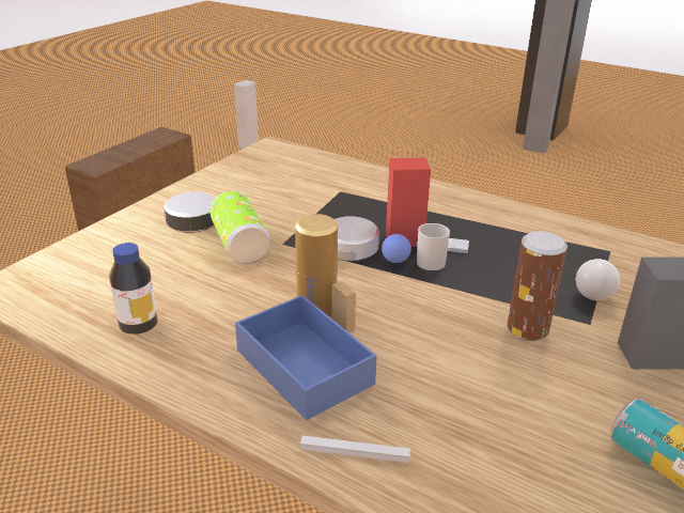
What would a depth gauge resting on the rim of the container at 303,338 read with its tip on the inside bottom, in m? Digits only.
0.04
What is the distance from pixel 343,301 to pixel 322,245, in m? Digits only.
0.08
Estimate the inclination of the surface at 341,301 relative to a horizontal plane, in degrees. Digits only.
90
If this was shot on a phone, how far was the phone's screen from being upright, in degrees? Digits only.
31
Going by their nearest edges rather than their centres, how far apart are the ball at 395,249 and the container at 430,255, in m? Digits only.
0.01
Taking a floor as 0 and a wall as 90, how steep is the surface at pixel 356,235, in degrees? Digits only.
1
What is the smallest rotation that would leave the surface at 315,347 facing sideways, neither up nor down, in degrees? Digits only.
90
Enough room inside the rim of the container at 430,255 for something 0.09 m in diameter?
No.
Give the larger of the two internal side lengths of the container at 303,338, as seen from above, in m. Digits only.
0.14
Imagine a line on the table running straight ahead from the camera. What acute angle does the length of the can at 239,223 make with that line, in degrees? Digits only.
22
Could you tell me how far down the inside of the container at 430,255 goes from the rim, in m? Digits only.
0.05
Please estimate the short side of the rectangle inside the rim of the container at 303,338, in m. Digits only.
0.09
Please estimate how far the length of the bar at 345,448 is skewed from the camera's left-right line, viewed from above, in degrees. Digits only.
8
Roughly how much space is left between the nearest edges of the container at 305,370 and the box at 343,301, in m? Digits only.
0.03
